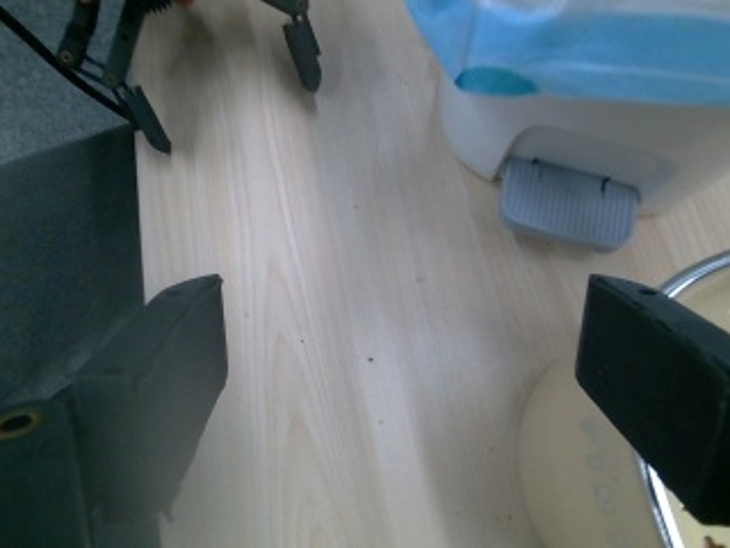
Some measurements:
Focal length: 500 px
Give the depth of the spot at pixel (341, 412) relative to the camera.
The camera is 25.1 centimeters from the spot at pixel (341, 412).
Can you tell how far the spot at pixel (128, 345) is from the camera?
Depth: 7.1 centimeters.
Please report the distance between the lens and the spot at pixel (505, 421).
Roughly 25.0 centimeters from the viewpoint.
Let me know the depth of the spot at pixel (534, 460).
I'd say 22.8 centimeters.
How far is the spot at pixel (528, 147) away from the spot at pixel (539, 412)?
About 13.0 centimeters.
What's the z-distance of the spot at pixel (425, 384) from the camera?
That's 25.6 centimeters.
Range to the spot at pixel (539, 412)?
About 23.6 centimeters from the camera.
